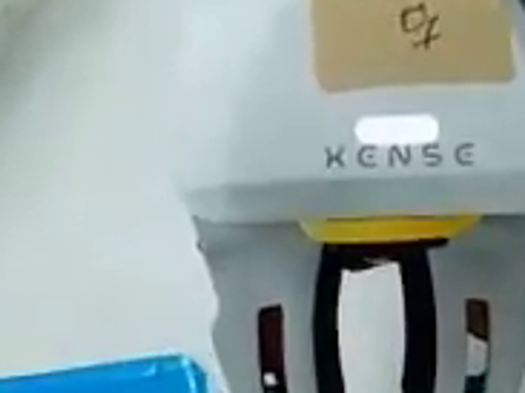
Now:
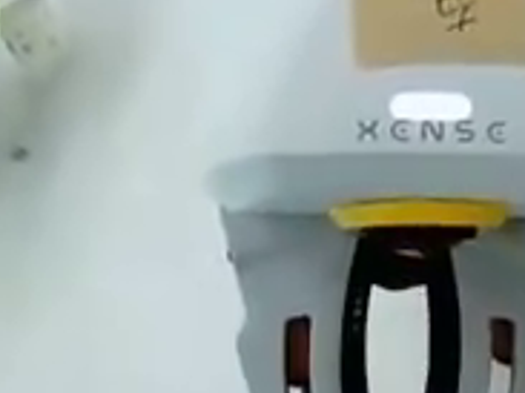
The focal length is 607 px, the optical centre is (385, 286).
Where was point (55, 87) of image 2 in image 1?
[34, 18]
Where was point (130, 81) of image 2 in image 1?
[108, 9]
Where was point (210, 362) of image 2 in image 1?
[155, 271]
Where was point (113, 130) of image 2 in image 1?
[85, 53]
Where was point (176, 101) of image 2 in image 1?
[150, 24]
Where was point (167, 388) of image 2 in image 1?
[108, 298]
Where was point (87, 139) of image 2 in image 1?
[59, 62]
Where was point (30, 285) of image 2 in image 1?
out of view
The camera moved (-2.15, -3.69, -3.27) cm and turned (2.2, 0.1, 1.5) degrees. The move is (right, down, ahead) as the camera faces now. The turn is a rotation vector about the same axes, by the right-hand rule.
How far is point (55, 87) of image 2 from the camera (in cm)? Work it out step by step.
In image 1: (34, 18)
Lens distortion: too large to triangulate
Depth by eye ≈ 54.8 cm
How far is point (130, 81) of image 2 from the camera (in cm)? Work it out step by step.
In image 1: (108, 9)
Lens distortion: too large to triangulate
Depth by eye ≈ 52.9 cm
